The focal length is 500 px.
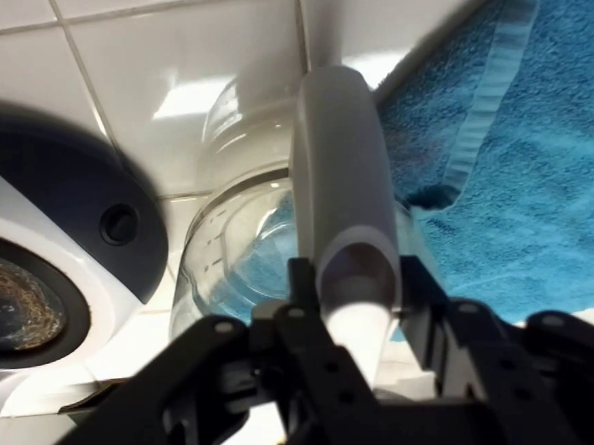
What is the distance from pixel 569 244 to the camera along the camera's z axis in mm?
332

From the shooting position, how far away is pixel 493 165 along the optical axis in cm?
29.5

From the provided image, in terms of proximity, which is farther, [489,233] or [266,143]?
[489,233]

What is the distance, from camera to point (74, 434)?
8.4 centimetres

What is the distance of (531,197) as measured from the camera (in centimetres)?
30.5

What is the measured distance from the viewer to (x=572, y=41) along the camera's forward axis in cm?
24.7

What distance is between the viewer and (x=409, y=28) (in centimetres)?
24.3

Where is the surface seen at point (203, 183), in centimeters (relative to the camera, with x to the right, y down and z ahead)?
(-5.7, -2.4, 30.1)

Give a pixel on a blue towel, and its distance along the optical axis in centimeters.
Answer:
(540, 204), 30.9 centimeters

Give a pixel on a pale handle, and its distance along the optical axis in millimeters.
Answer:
[344,164], 169 millimeters

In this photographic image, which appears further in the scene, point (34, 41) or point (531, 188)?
point (531, 188)

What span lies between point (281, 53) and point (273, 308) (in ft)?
0.499

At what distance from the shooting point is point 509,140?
28.2 cm

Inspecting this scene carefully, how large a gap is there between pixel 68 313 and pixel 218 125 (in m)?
0.147

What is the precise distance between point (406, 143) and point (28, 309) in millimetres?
240

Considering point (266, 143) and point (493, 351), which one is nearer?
point (493, 351)

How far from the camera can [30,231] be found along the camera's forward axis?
24.0 centimetres

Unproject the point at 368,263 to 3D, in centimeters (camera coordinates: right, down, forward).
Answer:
(2.2, 1.3, 15.4)

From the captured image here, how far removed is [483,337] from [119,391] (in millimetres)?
81
